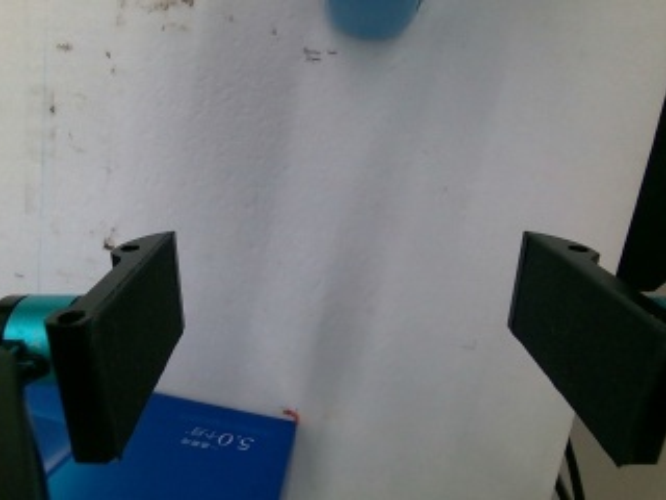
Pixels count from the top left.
The spot at pixel (227, 146) further away than the spot at pixel (587, 332)? -> Yes
Depth to the spot at pixel (315, 363), please. Answer in inches. No need to be exact. Just the number. -> 10
ok so the spot at pixel (440, 63) and the spot at pixel (363, 446), which one is further away from the camera in this shot -> spot at pixel (363, 446)
